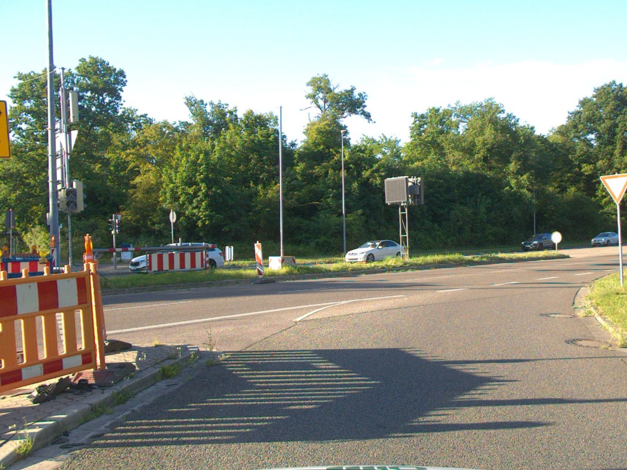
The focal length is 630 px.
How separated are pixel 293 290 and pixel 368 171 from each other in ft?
143

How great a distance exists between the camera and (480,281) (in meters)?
20.1

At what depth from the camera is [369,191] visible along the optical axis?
6057cm

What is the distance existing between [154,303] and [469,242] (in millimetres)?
54637

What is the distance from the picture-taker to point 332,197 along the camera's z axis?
5745 centimetres

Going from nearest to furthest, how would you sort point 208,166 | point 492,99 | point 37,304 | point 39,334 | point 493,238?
point 37,304, point 39,334, point 208,166, point 493,238, point 492,99

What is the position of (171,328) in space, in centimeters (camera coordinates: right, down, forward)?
(-242, 152, 1095)

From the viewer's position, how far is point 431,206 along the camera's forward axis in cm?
6701

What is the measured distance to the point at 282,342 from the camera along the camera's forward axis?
9.04 metres

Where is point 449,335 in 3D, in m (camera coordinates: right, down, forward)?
(2.07, 1.46, 9.56)

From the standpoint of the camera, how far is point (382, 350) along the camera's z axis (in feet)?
27.3

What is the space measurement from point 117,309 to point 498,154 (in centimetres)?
6620

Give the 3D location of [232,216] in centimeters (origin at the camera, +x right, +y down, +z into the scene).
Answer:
(-652, -148, 5155)

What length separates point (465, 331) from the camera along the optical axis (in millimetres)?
9936

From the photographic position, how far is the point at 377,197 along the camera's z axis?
5927 centimetres

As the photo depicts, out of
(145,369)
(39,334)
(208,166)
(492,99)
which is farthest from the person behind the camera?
(492,99)

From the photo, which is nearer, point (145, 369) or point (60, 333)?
point (145, 369)

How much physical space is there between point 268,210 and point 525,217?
1282 inches

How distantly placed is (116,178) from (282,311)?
5676 centimetres

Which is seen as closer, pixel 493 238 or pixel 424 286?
pixel 424 286

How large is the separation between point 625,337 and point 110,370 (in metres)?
6.87

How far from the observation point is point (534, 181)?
233 feet

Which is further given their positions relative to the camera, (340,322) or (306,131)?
(306,131)
